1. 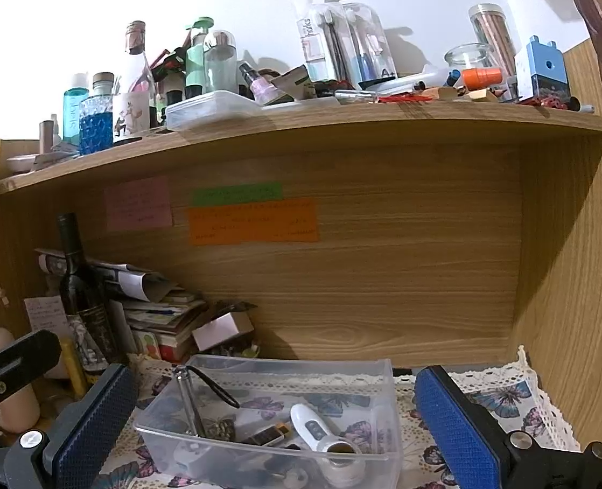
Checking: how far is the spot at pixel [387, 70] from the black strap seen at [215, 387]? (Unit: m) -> 0.452
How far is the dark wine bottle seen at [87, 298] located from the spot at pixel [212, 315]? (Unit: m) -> 0.186
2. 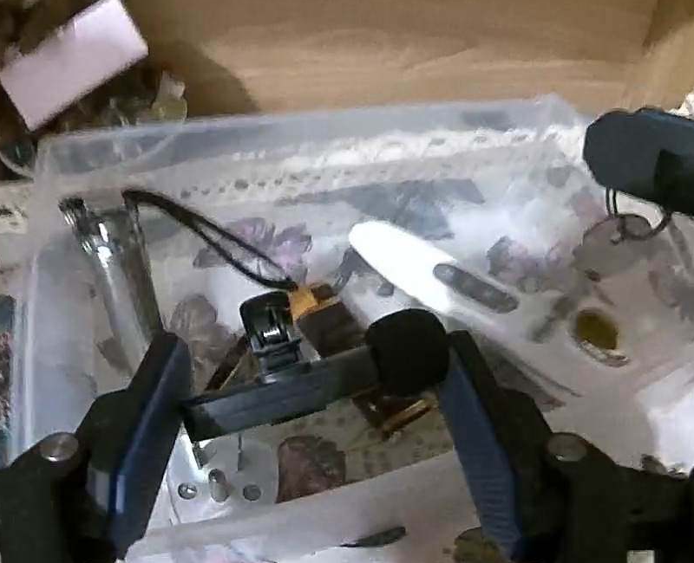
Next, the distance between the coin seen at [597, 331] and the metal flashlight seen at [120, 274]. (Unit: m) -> 0.180
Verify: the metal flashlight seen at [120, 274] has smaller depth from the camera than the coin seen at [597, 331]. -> Yes.
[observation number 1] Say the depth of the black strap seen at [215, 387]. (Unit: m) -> 0.328
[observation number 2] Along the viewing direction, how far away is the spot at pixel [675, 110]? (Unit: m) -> 0.385
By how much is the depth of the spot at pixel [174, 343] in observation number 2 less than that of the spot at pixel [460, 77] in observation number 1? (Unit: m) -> 0.133
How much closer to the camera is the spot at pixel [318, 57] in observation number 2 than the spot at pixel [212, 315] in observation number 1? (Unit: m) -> 0.138
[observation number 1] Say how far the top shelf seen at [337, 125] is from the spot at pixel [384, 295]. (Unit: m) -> 0.304
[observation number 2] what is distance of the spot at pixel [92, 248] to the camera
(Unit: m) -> 0.116
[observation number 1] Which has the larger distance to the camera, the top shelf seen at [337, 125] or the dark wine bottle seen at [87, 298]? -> dark wine bottle
